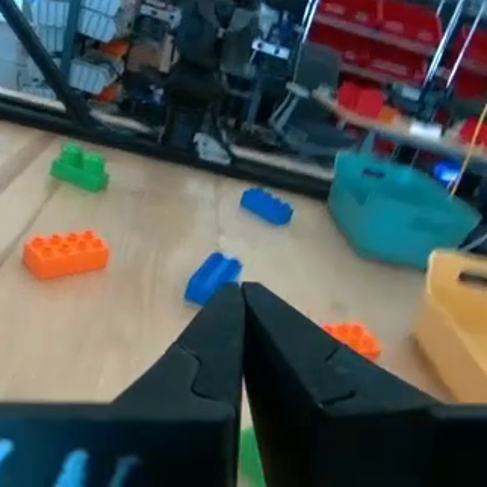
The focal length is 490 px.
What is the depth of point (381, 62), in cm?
378.4
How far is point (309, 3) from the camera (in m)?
3.728
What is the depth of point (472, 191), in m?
3.694
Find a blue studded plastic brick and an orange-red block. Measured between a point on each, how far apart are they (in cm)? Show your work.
Blue studded plastic brick: pixel (221, 268), depth ≈ 43.1 cm
Orange-red block: pixel (62, 254), depth ≈ 38.6 cm
Gap across the image ≈ 12.9 cm
Depth gap = 43.1 - 38.6 = 4.5 cm
Straight-line distance = √(gap across the image² + depth gap²) = √(12.9² + 4.5²) = 13.7 cm
